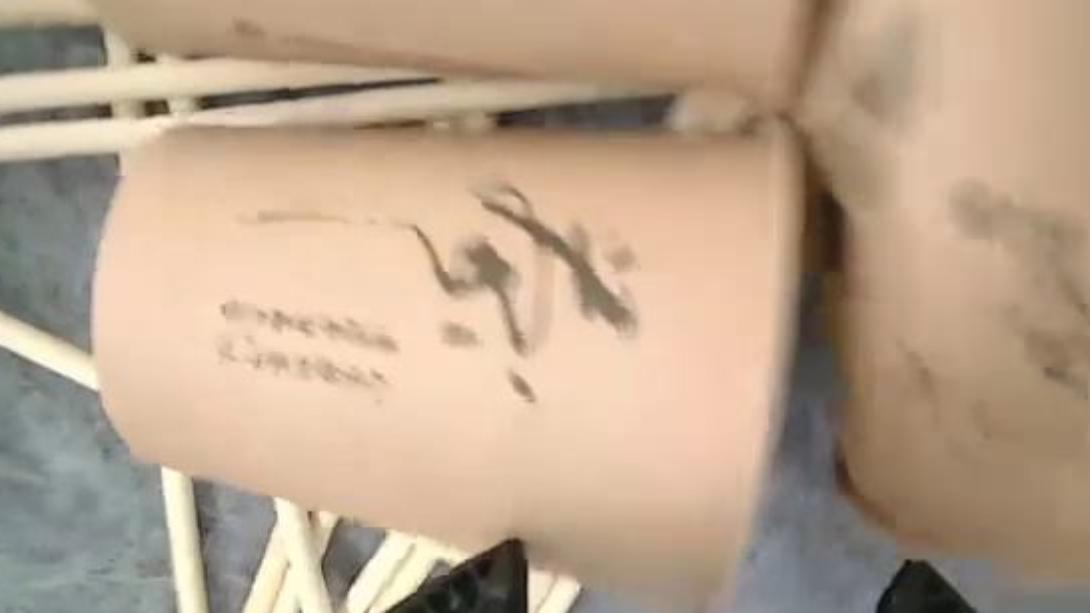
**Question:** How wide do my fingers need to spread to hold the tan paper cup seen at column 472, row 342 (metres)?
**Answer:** ~0.055 m

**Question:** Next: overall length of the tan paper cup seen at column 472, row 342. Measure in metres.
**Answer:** ~0.088 m

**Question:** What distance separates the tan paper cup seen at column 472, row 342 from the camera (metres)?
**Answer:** ~0.108 m

